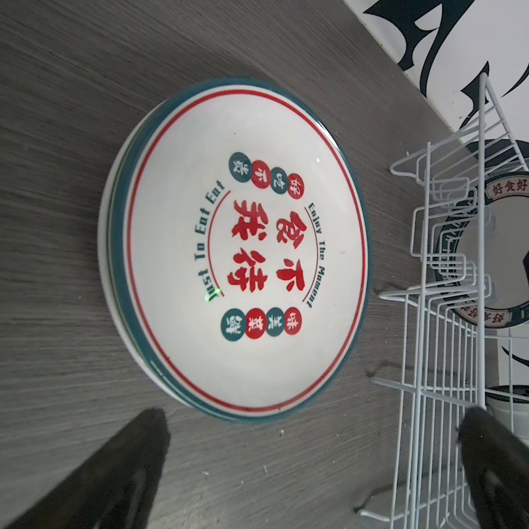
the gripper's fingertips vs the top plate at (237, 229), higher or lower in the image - lower
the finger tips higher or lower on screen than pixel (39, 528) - higher
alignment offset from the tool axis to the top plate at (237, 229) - 5 centimetres to the left, then 0 centimetres up
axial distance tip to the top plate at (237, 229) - 13 centimetres
